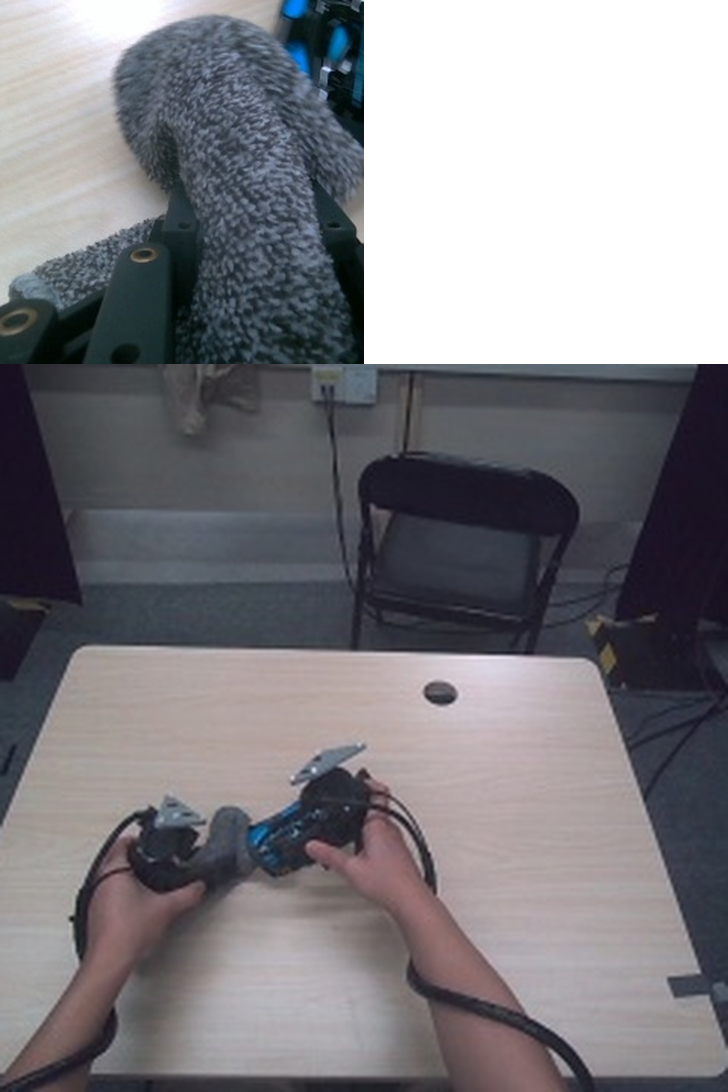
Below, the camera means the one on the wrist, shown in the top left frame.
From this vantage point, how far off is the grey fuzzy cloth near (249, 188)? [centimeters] I'd say 6.8 centimeters.
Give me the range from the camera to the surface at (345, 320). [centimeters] 5.7 centimeters or so.
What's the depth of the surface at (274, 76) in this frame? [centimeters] The surface at (274, 76) sits about 8.2 centimeters away.
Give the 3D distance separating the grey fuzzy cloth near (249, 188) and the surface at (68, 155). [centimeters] 8.5 centimeters or so.
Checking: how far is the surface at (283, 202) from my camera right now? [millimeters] Its depth is about 65 millimeters.
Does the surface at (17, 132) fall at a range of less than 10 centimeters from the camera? No
